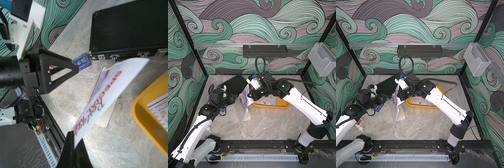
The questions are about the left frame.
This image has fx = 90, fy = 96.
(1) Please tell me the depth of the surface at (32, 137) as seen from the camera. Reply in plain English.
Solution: Seen from the camera, the surface at (32, 137) lies at a depth of 459 mm.
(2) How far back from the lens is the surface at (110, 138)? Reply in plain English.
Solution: In this image, the depth of the surface at (110, 138) is roughly 366 mm.
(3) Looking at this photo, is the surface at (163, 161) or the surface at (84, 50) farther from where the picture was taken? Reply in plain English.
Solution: Of the surface at (163, 161) and the surface at (84, 50), the camera is farther from the surface at (84, 50).
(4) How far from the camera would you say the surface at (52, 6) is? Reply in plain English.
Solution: Looking through the camera, the surface at (52, 6) is about 483 mm away.
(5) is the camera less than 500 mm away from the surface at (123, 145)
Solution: yes
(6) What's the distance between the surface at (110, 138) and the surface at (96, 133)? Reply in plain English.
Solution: The surface at (110, 138) and the surface at (96, 133) are 50 mm apart.
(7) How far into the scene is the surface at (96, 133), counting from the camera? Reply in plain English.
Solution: Along the camera's viewing axis, the surface at (96, 133) is 382 mm out.
